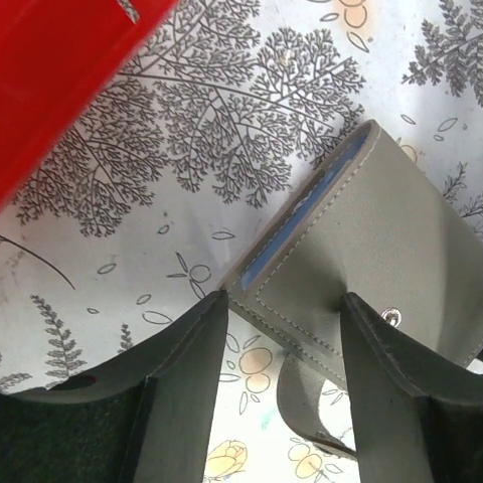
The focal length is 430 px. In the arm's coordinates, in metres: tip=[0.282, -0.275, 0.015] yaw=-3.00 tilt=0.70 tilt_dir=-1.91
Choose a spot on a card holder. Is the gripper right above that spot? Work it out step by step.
Card holder: at (395, 243)
Where the gripper would land: (284, 300)
Error right in the image ~ 0.040 m
Error up in the image ~ 0.019 m
Image right, in the arm's axes = (cos(yaw), sin(yaw)) = (cos(-3.00), sin(-3.00)) = (-0.990, -0.141)
Image up, in the arm's axes = (-sin(yaw), cos(yaw)) = (0.141, -0.990)
Move = error right * image right + error up * image up = 0.040 * (-0.990, -0.141) + 0.019 * (0.141, -0.990) = (-0.037, -0.024) m
Target = tip + move = (0.282, -0.275) + (-0.037, -0.024) = (0.245, -0.299) m
Length of the move = sqrt((-0.037)**2 + (-0.024)**2) = 0.044 m
Lined up (within 0.02 m)? 0.044 >= 0.02, so no
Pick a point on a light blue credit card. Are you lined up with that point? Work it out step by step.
Light blue credit card: at (297, 216)
Where the gripper would land: (284, 300)
Error right in the image ~ 0.004 m
Error up in the image ~ 0.030 m
Image right, in the arm's axes = (cos(yaw), sin(yaw)) = (cos(-3.00), sin(-3.00)) = (-0.990, -0.141)
Image up, in the arm's axes = (-sin(yaw), cos(yaw)) = (0.141, -0.990)
Move = error right * image right + error up * image up = 0.004 * (-0.990, -0.141) + 0.030 * (0.141, -0.990) = (0.000, -0.030) m
Target = tip + move = (0.282, -0.275) + (0.000, -0.030) = (0.282, -0.305) m
Length of the move = sqrt(0.000**2 + (-0.030)**2) = 0.030 m
Lined up (within 0.02 m)? 0.030 >= 0.02, so no
